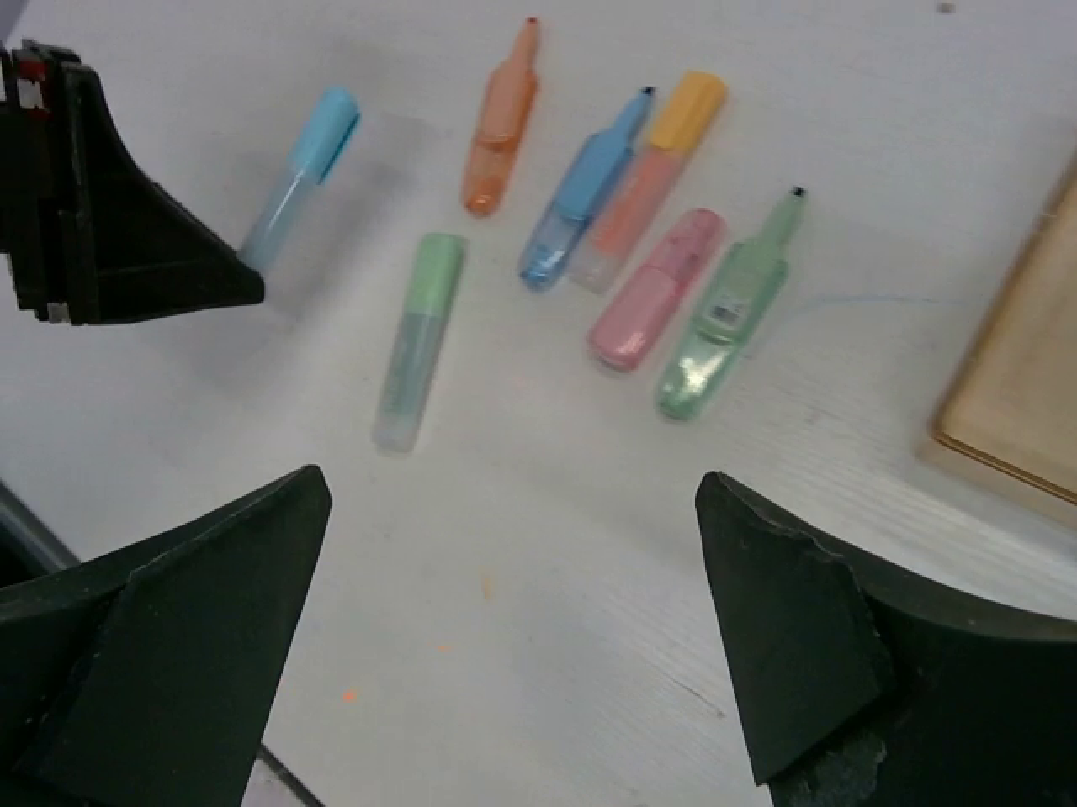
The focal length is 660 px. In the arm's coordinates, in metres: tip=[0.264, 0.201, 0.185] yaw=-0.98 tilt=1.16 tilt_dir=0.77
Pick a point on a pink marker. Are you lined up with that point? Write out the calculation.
Pink marker: at (636, 315)
Where the gripper would land, going straight down: (663, 530)
Error right in the image ~ -0.005 m
Error up in the image ~ 0.098 m
Image right, in the arm's axes = (cos(yaw), sin(yaw)) = (cos(-0.98), sin(-0.98)) = (0.557, -0.830)
Image up, in the arm's axes = (-sin(yaw), cos(yaw)) = (0.830, 0.557)
Move = error right * image right + error up * image up = -0.005 * (0.557, -0.830) + 0.098 * (0.830, 0.557) = (0.079, 0.059) m
Goal = tip + move = (0.264, 0.201) + (0.079, 0.059) = (0.343, 0.260) m
Distance to move = sqrt(0.079**2 + 0.059**2) = 0.099 m
Lined up (within 0.02 m)? 0.099 >= 0.02, so no
